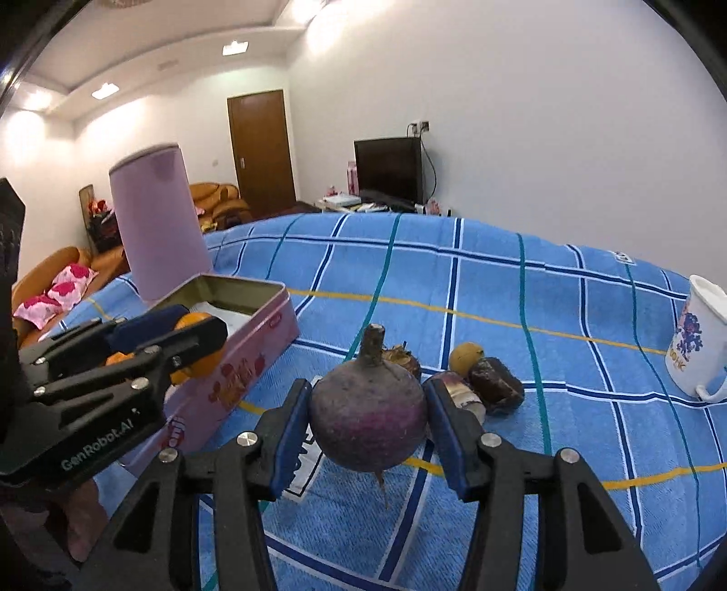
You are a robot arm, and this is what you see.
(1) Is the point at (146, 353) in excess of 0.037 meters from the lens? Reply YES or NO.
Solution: YES.
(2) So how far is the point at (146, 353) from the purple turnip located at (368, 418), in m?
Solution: Roughly 0.094 meters.
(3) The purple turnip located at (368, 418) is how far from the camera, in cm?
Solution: Roughly 9.1 centimeters from the viewpoint.
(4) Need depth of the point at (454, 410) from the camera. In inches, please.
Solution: It's roughly 3.6 inches from the lens.
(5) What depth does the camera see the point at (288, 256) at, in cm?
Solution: 35.1 centimeters from the camera.
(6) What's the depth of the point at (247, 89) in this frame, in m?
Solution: Estimated at 2.859 meters.
